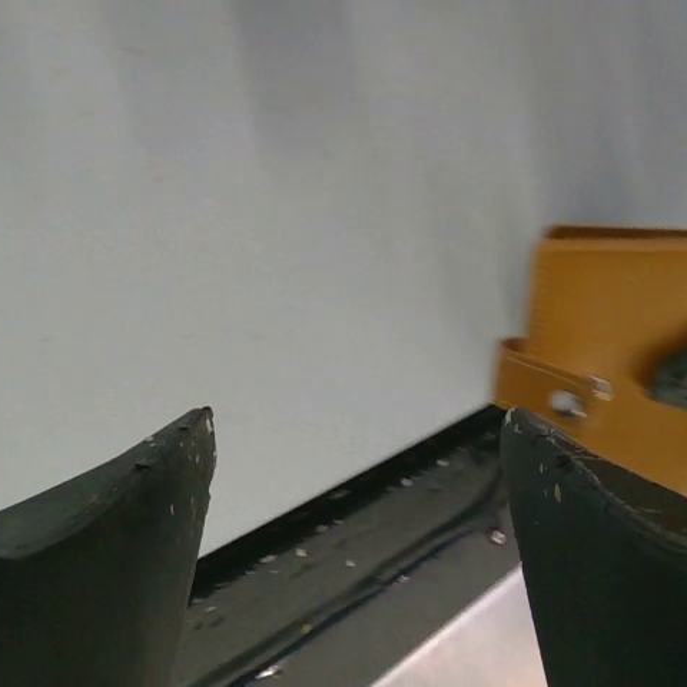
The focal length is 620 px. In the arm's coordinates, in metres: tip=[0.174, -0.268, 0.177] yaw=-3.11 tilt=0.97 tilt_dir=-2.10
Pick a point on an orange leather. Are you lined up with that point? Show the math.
Orange leather: pixel (637, 289)
Spot straight below the gripper: (131, 357)
Gap right in the picture ~ 0.104 m
Gap up in the picture ~ 0.032 m
Picture right, in the arm's axes = (cos(yaw), sin(yaw)) = (cos(-3.11), sin(-3.11)) = (-1.000, -0.032)
Picture up, in the arm's axes = (-sin(yaw), cos(yaw)) = (0.032, -1.000)
Move = gap right * picture right + gap up * picture up = 0.104 * (-1.000, -0.032) + 0.032 * (0.032, -1.000) = (-0.103, -0.035) m
Goal = tip + move = (0.174, -0.268) + (-0.103, -0.035) = (0.071, -0.303) m
Distance to move = sqrt((-0.103)**2 + (-0.035)**2) = 0.109 m
Lined up (within 0.02 m)? 0.109 >= 0.02, so no
